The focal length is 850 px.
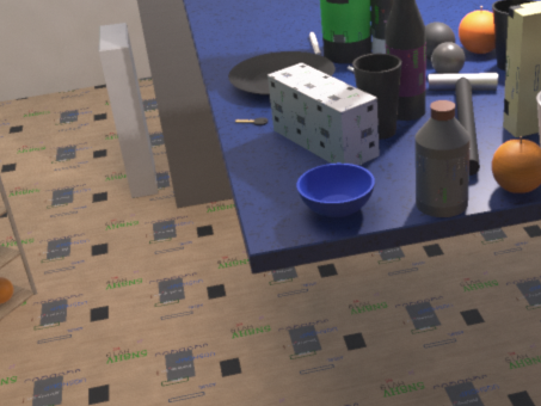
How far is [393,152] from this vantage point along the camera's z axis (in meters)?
1.207

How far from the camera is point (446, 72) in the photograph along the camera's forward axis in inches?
54.67

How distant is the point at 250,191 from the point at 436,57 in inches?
17.44

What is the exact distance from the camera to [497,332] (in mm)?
2158

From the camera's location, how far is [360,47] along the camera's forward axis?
148.4 cm

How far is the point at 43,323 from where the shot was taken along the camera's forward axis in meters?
2.406

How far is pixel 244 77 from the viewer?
4.791ft

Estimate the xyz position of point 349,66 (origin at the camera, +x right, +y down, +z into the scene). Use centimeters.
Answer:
(13.9, -24.1, 148.7)

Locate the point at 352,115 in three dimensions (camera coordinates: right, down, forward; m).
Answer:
(0.111, -0.119, 1.140)

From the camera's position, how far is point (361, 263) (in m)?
2.481

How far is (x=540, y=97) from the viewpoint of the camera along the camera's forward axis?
1093 millimetres

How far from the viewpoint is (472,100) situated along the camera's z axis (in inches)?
50.65

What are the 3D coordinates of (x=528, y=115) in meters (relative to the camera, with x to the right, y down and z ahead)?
(0.372, -0.127, 1.193)
